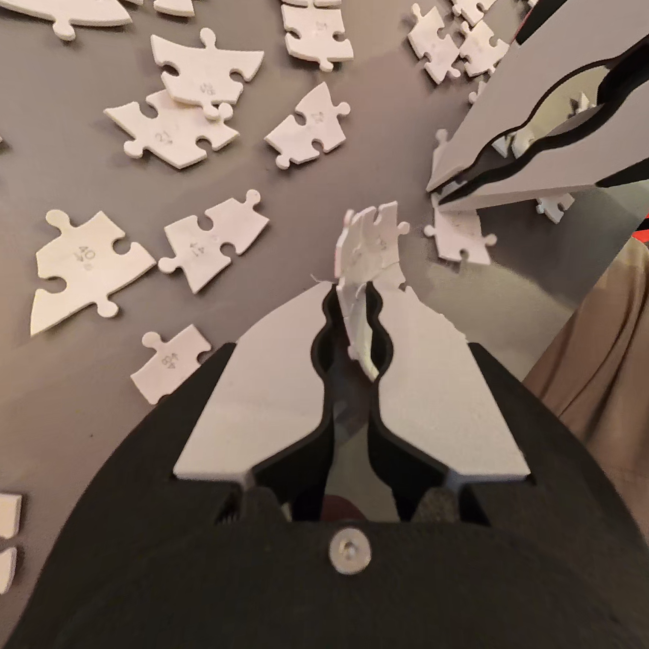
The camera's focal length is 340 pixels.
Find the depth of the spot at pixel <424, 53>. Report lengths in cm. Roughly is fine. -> 17 cm
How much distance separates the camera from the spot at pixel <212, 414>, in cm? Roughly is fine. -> 8 cm
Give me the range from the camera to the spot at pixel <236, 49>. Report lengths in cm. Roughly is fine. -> 14 cm
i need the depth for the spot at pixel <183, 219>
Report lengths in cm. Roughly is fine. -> 13 cm
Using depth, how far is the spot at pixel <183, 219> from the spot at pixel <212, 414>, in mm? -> 82 mm
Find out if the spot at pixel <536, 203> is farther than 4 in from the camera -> yep
